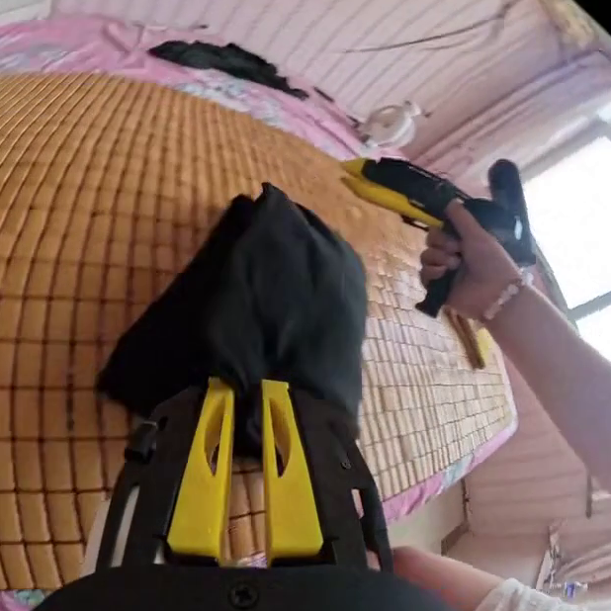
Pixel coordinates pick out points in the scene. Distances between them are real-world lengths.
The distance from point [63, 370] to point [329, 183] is 87.6 centimetres.
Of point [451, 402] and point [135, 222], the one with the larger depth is point [451, 402].
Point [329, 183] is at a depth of 88.9 centimetres.
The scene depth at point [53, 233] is 28.0 centimetres.
